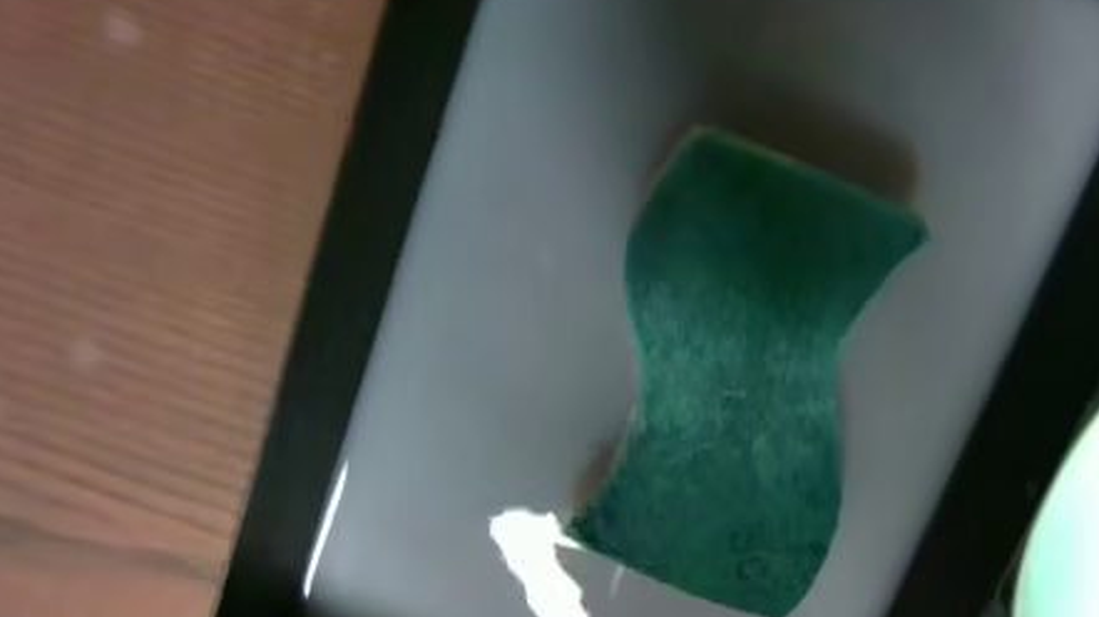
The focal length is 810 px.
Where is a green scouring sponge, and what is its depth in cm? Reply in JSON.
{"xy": [769, 247], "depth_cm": 19.7}
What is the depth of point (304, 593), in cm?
24.2
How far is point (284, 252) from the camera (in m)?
0.23
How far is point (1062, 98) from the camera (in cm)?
21.7
